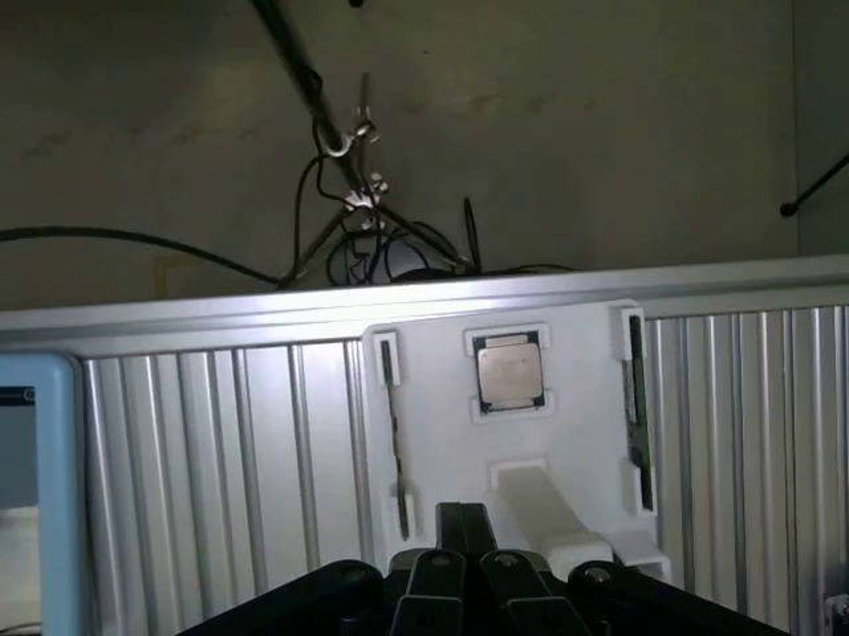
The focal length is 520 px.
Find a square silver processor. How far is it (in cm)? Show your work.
Pixel: (508, 361)
Endpoints: (506, 337), (513, 408)
Size in the image = sqrt((513 - 506)^2 + (408 - 337)^2) = 71 px
Real size: about 4.9 cm
Depth = focal length * real size / size in the image = 520 * 4.9 / 71 = 35.9 cm
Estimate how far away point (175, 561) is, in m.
0.37
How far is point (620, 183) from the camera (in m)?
1.22
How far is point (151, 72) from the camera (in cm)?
118.2
